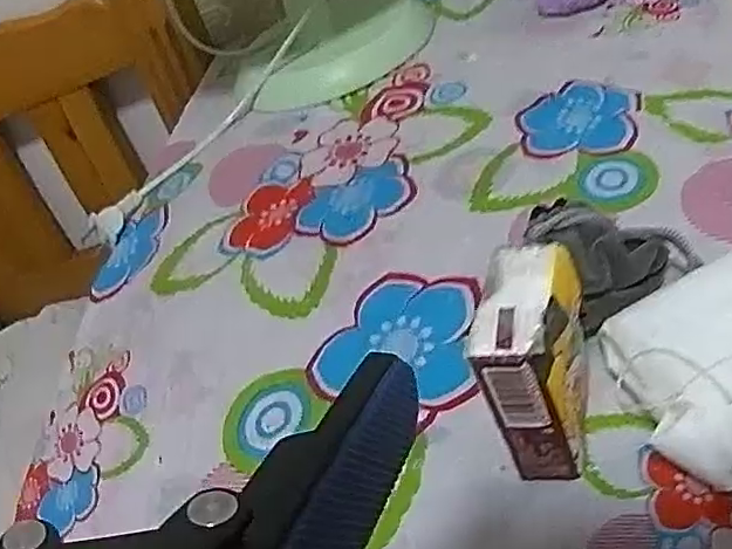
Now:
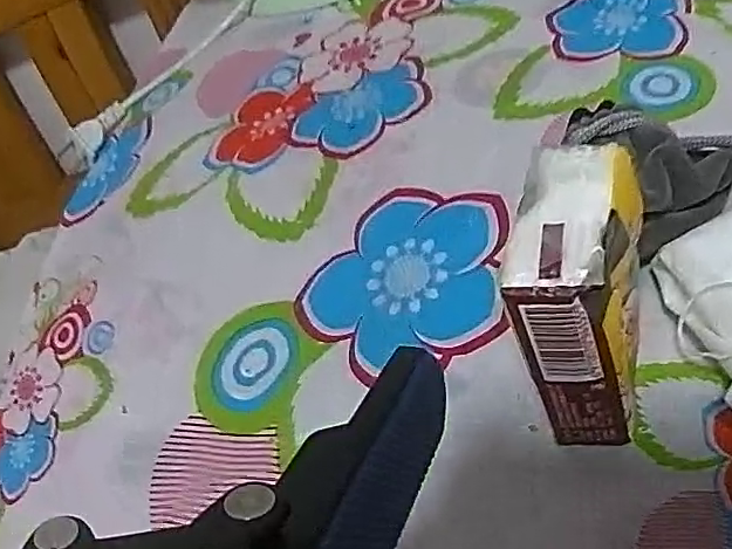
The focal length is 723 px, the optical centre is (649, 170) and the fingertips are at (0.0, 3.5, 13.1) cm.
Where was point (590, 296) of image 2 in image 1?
[535, 361]
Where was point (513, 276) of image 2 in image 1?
[477, 347]
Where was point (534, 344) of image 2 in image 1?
[496, 399]
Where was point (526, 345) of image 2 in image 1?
[491, 401]
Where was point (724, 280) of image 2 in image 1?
[651, 347]
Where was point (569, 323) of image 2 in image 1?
[521, 382]
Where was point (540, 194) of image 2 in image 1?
[497, 285]
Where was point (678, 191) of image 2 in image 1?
[616, 275]
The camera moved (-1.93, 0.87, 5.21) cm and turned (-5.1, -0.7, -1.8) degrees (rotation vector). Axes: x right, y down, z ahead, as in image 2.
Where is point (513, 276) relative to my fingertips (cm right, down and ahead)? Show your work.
In image 1: (477, 347)
Lens distortion: too large to triangulate
Depth ~ 15.2 cm
Right of the camera = (x - centre x) * depth / focal length = (513 - 649) * 15.2 / 723 = -2.9 cm
Down from the camera = (y - centre y) * depth / focal length = (276 - 170) * 15.2 / 723 = 2.2 cm
Offset = (right, down, depth) - fingertips = (-2.9, 2.2, 15.2) - (0.0, 3.5, 13.1) = (-2.9, -1.3, 2.1) cm
Would closing now pinch that exact spot? no
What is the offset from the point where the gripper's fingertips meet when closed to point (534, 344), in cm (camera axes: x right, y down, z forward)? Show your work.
In image 1: (496, 399)
Lens distortion: too large to triangulate
Depth ~ 16.2 cm
Right of the camera = (x - centre x) * depth / focal length = (534 - 649) * 16.2 / 723 = -2.6 cm
Down from the camera = (y - centre y) * depth / focal length = (344 - 170) * 16.2 / 723 = 3.9 cm
Offset = (right, down, depth) - fingertips = (-2.6, 3.9, 16.2) - (0.0, 3.5, 13.1) = (-2.6, 0.4, 3.1) cm
Would closing now pinch that exact spot? no
